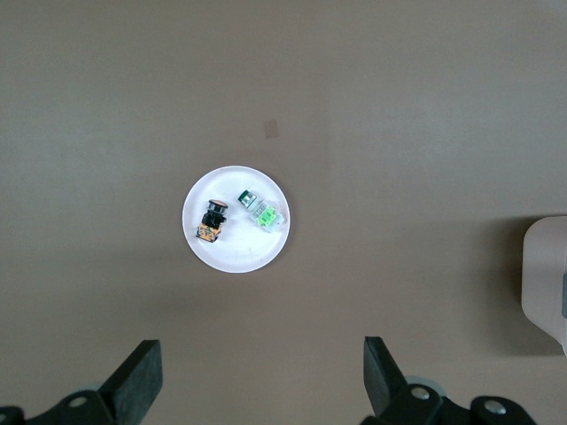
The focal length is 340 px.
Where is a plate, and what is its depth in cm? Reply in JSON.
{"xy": [243, 248], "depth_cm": 61.1}
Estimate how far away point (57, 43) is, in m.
0.58
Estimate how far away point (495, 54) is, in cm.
57.4
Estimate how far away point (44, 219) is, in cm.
60.9
